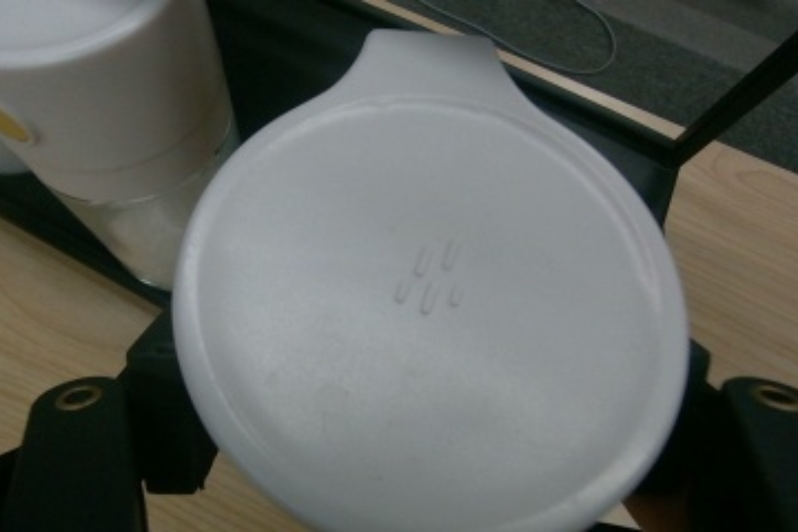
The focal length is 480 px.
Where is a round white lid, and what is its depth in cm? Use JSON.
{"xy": [428, 315], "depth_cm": 6.9}
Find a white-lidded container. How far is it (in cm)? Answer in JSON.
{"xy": [89, 76], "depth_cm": 9.2}
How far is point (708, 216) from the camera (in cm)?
25.6
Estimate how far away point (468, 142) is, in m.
0.08
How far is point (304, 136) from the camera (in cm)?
7.9
